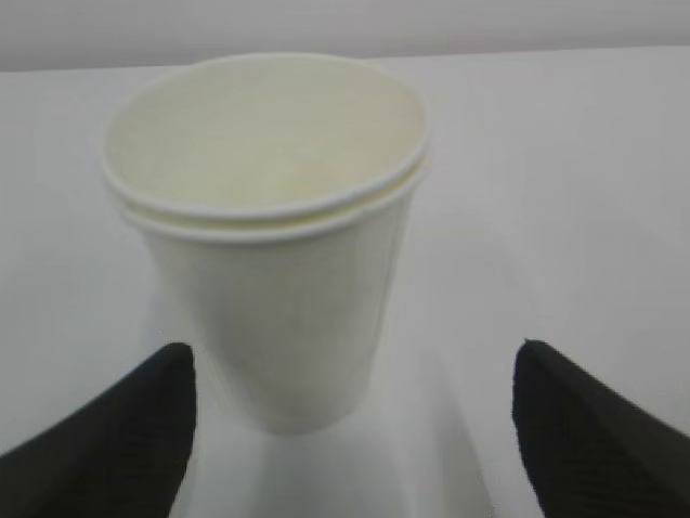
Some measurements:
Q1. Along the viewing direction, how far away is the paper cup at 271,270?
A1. About 0.107 meters.

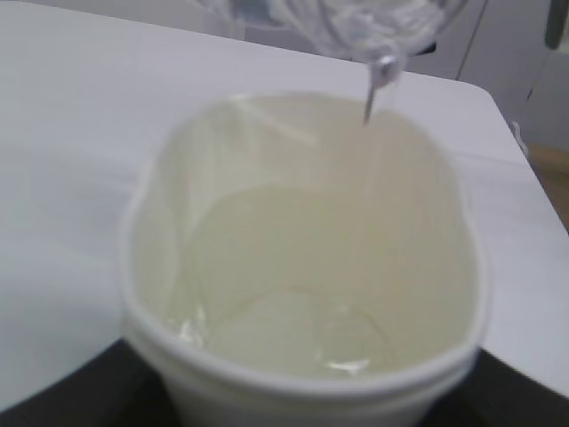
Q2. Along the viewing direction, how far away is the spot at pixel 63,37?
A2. About 0.433 meters.

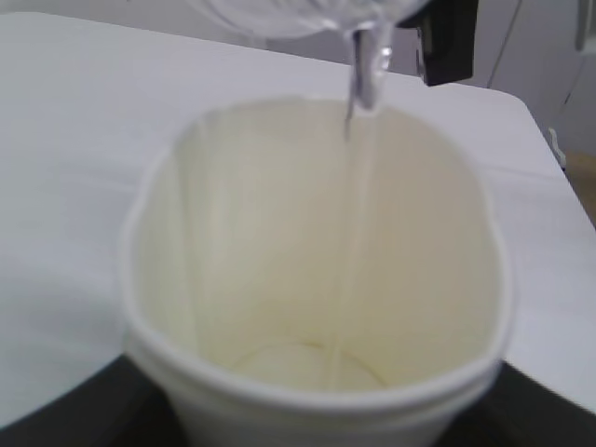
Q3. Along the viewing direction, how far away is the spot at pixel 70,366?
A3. About 0.176 meters.

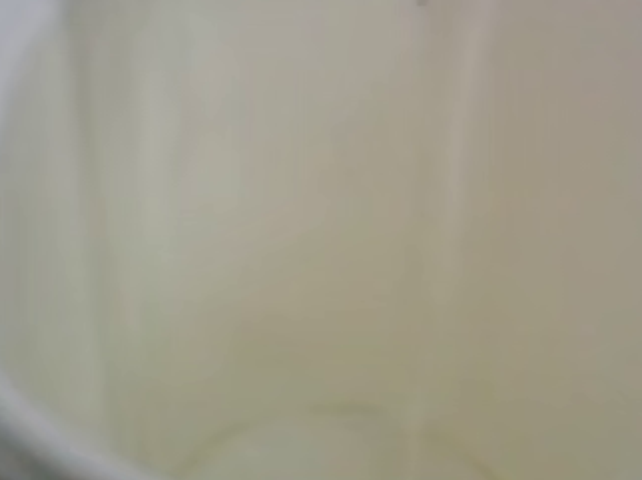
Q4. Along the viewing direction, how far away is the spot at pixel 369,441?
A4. About 0.177 meters.

